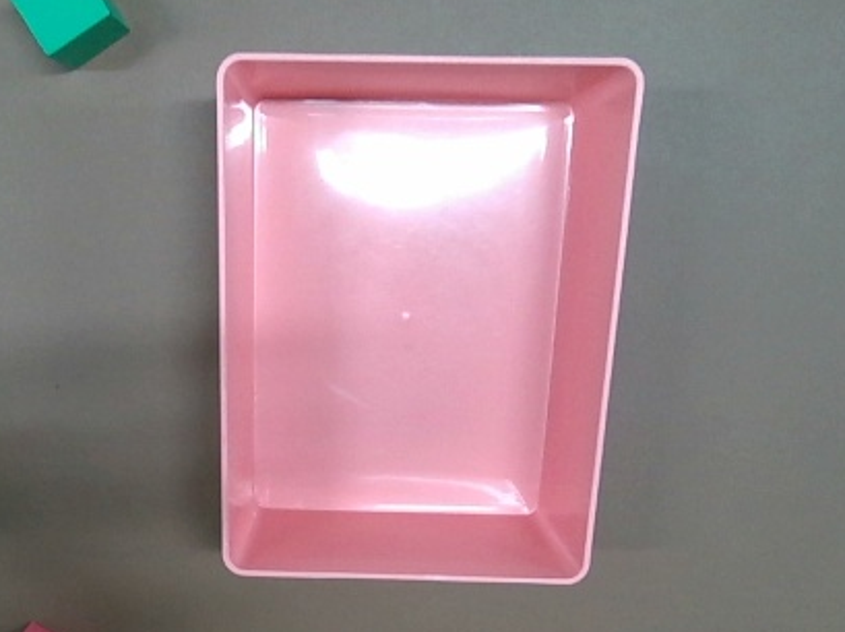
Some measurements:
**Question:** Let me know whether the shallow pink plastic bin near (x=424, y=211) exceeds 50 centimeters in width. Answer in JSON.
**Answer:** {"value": false}

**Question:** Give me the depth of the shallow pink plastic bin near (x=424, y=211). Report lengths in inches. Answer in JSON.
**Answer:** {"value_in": 22.1}

